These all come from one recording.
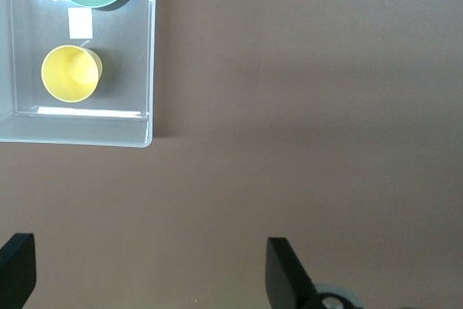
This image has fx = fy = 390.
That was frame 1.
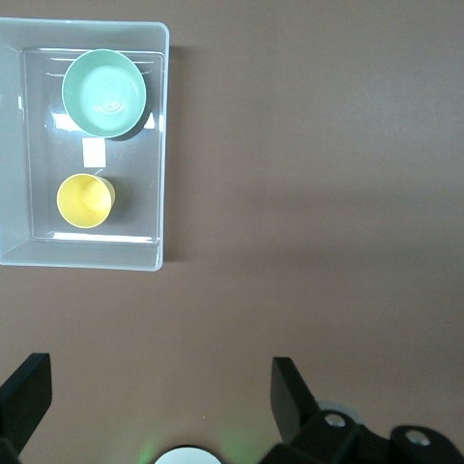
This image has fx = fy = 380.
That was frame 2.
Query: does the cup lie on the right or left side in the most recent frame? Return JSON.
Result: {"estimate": "left"}
